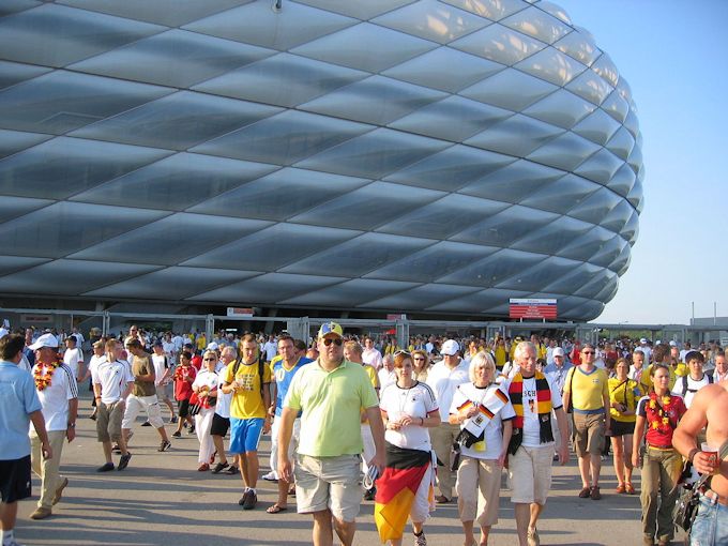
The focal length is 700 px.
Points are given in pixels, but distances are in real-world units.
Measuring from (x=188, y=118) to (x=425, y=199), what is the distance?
9.24 metres

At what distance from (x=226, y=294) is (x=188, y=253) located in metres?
2.13

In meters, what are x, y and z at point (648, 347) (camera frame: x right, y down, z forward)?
(6.61, 1.73, 16.22)

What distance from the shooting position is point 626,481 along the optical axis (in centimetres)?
780

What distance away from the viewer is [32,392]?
5.04m

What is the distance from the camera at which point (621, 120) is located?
113ft

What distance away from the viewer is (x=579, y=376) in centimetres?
758

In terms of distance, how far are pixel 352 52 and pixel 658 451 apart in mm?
21026

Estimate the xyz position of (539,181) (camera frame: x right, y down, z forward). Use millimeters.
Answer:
(7360, -3849, 29328)

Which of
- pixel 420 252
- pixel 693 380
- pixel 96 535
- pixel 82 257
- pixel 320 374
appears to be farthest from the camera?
pixel 420 252

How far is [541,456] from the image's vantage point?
5.38 metres

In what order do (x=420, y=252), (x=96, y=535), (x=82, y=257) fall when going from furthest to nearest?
(x=420, y=252)
(x=82, y=257)
(x=96, y=535)

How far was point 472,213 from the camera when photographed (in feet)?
90.5

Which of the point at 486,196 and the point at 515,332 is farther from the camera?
the point at 515,332

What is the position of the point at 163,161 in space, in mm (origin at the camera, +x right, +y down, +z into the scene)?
(-6381, -3556, 22172)

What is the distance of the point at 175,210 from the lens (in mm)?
22625

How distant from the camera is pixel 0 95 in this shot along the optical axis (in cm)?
2036

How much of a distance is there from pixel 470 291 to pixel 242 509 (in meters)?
23.3

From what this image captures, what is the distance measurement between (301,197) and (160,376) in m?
13.5

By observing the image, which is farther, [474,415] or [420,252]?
[420,252]

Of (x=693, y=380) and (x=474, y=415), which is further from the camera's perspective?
(x=693, y=380)

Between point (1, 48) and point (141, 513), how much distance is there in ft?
61.4

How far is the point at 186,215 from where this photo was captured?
74.8 feet
